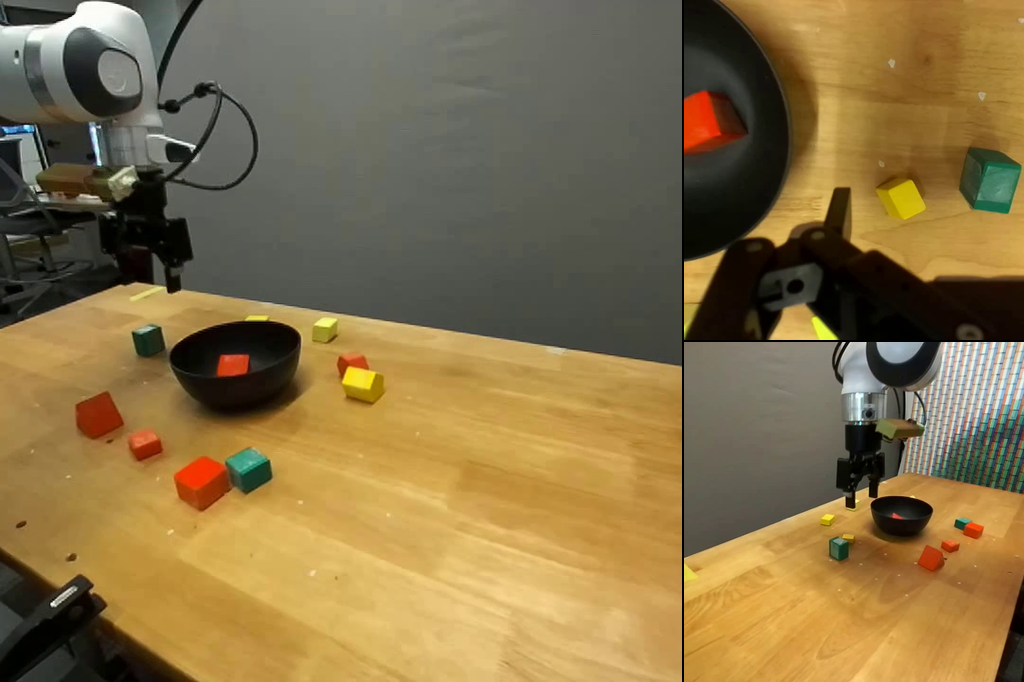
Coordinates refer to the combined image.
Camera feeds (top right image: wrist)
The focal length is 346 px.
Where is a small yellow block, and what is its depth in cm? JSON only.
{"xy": [902, 198], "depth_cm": 26.3}
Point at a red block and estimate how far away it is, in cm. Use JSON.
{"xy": [693, 123], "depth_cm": 21.9}
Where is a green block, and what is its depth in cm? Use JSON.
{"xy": [993, 182], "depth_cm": 24.0}
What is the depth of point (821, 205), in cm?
28.2
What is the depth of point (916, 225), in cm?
29.2
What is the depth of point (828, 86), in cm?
25.4
